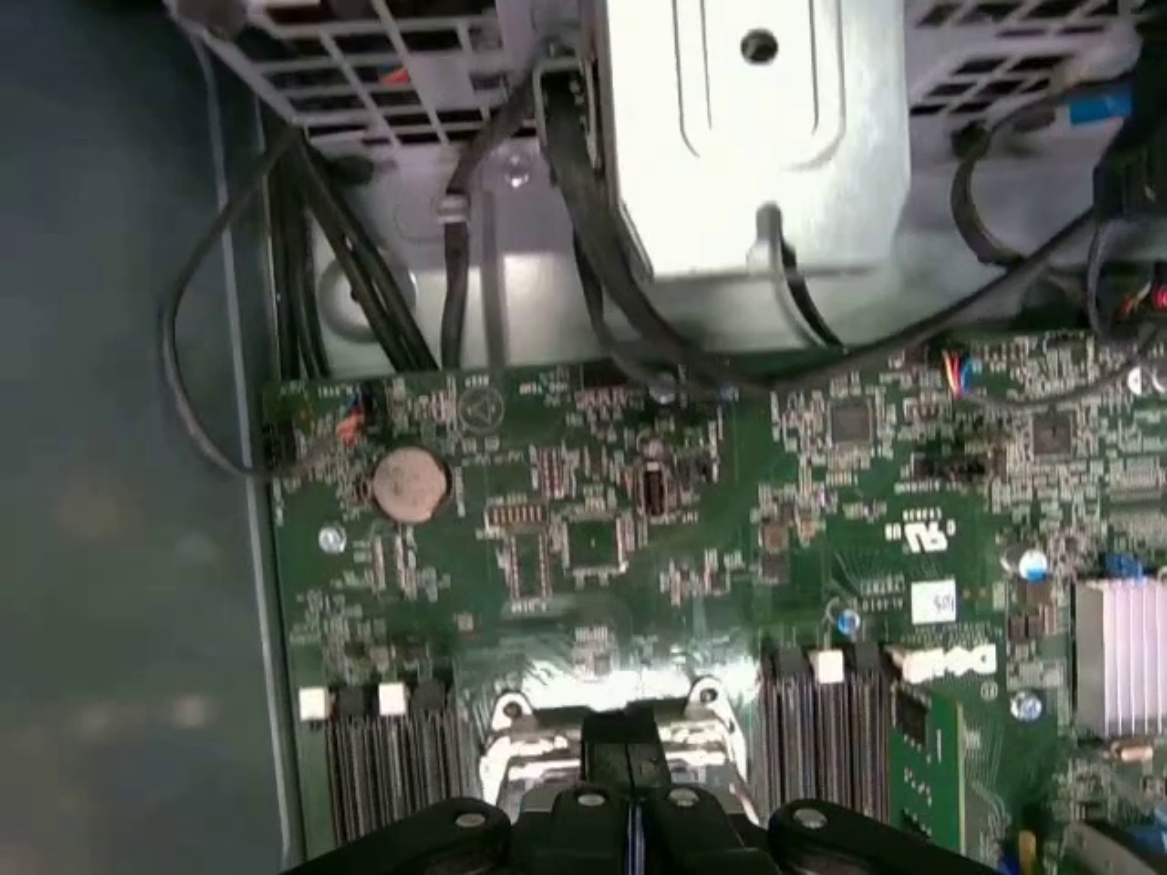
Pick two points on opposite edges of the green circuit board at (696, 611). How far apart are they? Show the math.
Actual size ≈ 22.5 cm
Edge pixels: (283, 611), (1071, 611)
Apparent size = 1071 − 283 = 788 px
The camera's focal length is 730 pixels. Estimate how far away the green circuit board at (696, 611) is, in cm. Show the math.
Distance = focal length × actual size / apparent size = 730 × 22.5 / 788 = 20.8 cm
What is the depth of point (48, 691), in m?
0.116
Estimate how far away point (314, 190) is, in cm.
19.9
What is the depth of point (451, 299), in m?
0.210
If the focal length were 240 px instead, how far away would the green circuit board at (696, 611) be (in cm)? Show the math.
Distance = focal length × actual size / apparent size = 240 × 22.5 / 788 = 6.9 cm
